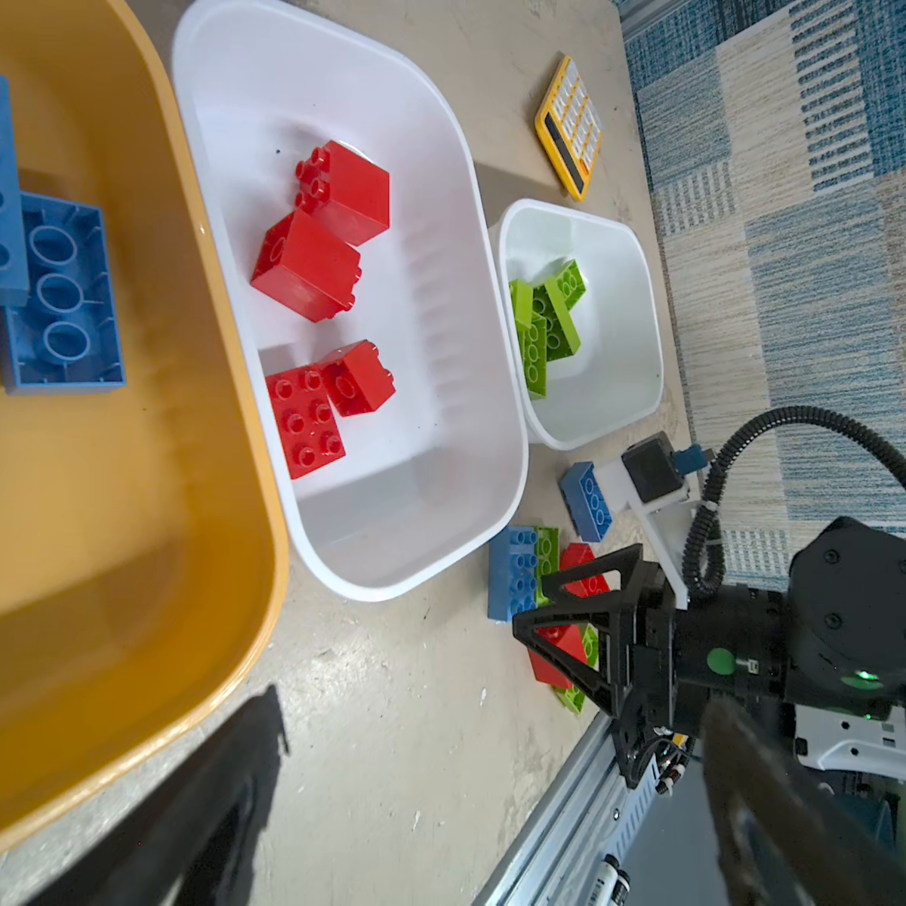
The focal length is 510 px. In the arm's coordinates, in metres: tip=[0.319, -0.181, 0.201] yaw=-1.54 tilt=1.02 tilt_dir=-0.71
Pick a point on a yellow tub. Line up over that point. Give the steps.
Yellow tub: pixel (41, 611)
Going straight down, the gripper lands at: (185, 642)
Gap right in the image ≈ -0.039 m
Gap up in the image ≈ 0.012 m
Image right, in the arm's axes = (cos(yaw), sin(yaw)) = (cos(-1.54), sin(-1.54)) = (0.031, -1.000)
Image up, in the arm's axes = (-sin(yaw), cos(yaw)) = (1.000, 0.031)
Move = gap right · image right + gap up · image up = -0.039 · (0.031, -1.000) + 0.012 · (1.000, 0.031) = (0.011, 0.039) m
Goal = tip + move = (0.319, -0.181) + (0.011, 0.039) = (0.330, -0.142) m
Distance to move = √(0.011² + 0.039²) = 0.041 m
Lined up before the move (within 0.02 m)? 0.041 ≥ 0.02, so no
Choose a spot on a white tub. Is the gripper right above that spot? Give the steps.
White tub: pixel (282, 83)
Going straight down, the gripper lands at: (185, 642)
Gap right in the image ≈ 0.014 m
Gap up in the image ≈ 0.245 m
Image right, in the arm's axes = (cos(yaw), sin(yaw)) = (cos(-1.54), sin(-1.54)) = (0.031, -1.000)
Image up, in the arm's axes = (-sin(yaw), cos(yaw)) = (1.000, 0.031)
Move = gap right · image right + gap up · image up = 0.014 · (0.031, -1.000) + 0.245 · (1.000, 0.031) = (0.245, -0.006) m
Goal = tip + move = (0.319, -0.181) + (0.245, -0.006) = (0.564, -0.187) m
Distance to move = √(0.245² + (-0.006)²) = 0.245 m
Lined up (within 0.02 m)? 0.245 ≥ 0.02, so no
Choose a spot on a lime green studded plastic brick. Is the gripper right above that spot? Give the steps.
Lime green studded plastic brick: pixel (549, 555)
Going straight down, the gripper lands at: (185, 642)
Gap right in the image ≈ 0.278 m
Gap up in the image ≈ 0.031 m
Image right, in the arm's axes = (cos(yaw), sin(yaw)) = (cos(-1.54), sin(-1.54)) = (0.031, -1.000)
Image up, in the arm's axes = (-sin(yaw), cos(yaw)) = (1.000, 0.031)
Move = gap right · image right + gap up · image up = 0.278 · (0.031, -1.000) + 0.031 · (1.000, 0.031) = (0.040, -0.277) m
Goal = tip + move = (0.319, -0.181) + (0.040, -0.277) = (0.359, -0.458) m
Distance to move = √(0.040² + (-0.277)²) = 0.280 m
Lined up (within 0.02 m)? 0.280 ≥ 0.02, so no
